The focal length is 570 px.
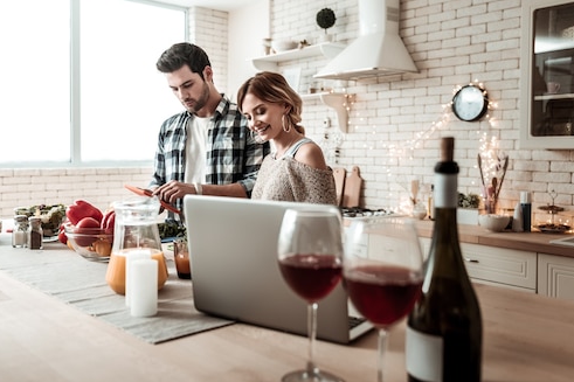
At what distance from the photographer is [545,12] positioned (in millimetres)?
3245

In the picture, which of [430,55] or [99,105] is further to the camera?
[99,105]

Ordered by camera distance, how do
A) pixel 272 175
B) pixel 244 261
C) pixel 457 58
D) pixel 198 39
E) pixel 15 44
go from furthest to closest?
pixel 198 39, pixel 15 44, pixel 457 58, pixel 272 175, pixel 244 261

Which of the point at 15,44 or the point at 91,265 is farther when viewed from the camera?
the point at 15,44

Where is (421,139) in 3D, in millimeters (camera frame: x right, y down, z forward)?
(997, -383, 4241)

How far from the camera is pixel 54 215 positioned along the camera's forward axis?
6.78ft

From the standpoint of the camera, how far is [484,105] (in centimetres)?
381

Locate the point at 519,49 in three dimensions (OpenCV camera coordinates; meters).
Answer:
(1.49, -0.91, 3.67)

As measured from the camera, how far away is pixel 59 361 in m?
0.88

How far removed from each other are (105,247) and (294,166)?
667mm

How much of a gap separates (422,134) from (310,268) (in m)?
3.68

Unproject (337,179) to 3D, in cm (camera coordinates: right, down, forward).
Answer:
(42, -10, 480)

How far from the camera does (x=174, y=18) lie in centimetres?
589

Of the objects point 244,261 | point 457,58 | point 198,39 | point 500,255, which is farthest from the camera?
point 198,39

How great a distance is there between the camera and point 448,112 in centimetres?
408

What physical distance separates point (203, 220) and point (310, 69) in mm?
4205

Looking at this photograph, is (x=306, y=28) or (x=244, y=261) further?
(x=306, y=28)

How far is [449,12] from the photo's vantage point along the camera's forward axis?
4.03m

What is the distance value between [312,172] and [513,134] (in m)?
2.29

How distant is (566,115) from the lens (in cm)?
316

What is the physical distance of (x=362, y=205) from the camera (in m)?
4.66

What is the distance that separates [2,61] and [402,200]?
3517 millimetres

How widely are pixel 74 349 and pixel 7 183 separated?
4.20 m
